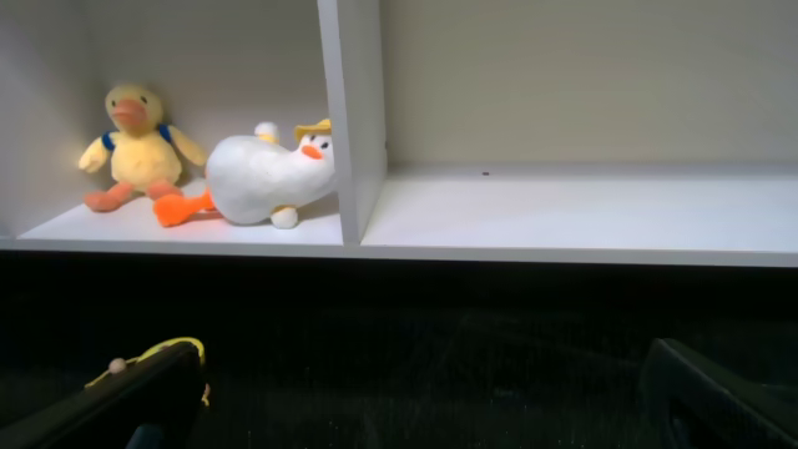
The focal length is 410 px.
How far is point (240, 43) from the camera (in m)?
0.427
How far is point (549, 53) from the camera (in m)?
0.429
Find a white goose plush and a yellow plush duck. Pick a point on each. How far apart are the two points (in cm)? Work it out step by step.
White goose plush: pixel (267, 180), depth ≈ 33.1 cm
Yellow plush duck: pixel (137, 145), depth ≈ 41.4 cm
Offset in the image plane ≈ 16.6 cm
Depth offset = 41.4 - 33.1 = 8.3 cm
Total distance = √(offset in the image plane² + depth offset²) = √(16.6² + 8.3²) = 18.6 cm
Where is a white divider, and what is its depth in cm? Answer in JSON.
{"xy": [364, 173], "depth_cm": 34.2}
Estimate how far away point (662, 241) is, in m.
0.310
